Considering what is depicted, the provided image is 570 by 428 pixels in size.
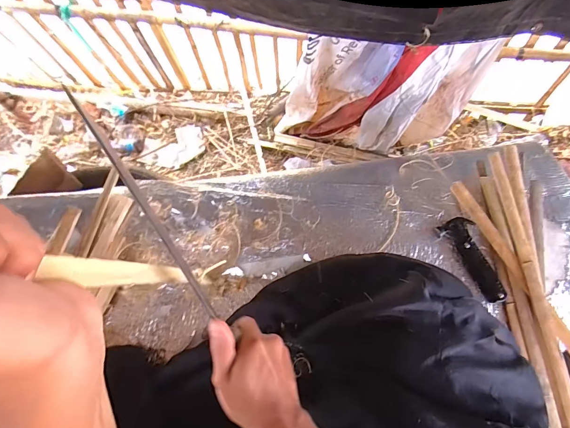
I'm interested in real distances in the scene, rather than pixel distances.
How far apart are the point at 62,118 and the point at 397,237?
1.627 m

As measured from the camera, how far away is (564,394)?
0.479m

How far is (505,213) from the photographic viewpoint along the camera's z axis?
0.570 metres

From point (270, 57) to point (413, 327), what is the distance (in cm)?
125.4

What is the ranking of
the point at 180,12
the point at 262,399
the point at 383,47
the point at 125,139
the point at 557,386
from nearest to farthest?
the point at 262,399, the point at 557,386, the point at 383,47, the point at 180,12, the point at 125,139

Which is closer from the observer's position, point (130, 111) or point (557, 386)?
point (557, 386)

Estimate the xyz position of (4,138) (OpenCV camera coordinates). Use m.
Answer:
(-1.224, -0.333, 1.599)

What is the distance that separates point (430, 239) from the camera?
58.6cm

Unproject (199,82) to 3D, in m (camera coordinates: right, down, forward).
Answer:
(-0.406, -0.639, 1.659)

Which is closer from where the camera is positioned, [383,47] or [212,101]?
[383,47]

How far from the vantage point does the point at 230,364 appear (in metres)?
0.351

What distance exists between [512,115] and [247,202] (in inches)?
55.47

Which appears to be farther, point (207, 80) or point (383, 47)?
point (207, 80)

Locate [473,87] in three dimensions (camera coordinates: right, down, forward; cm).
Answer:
(61.2, -40.8, 101.4)

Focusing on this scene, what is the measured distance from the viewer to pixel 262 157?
1381 millimetres

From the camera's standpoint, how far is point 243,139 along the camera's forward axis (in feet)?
4.695

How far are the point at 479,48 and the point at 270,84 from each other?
0.855m

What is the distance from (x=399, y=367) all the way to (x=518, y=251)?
0.331 meters

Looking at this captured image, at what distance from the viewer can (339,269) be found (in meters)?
0.517

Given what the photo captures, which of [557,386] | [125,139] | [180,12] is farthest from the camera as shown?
[125,139]

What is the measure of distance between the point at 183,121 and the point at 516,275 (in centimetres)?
136.5

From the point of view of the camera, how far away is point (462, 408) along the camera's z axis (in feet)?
1.148

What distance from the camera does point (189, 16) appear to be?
122.6 cm
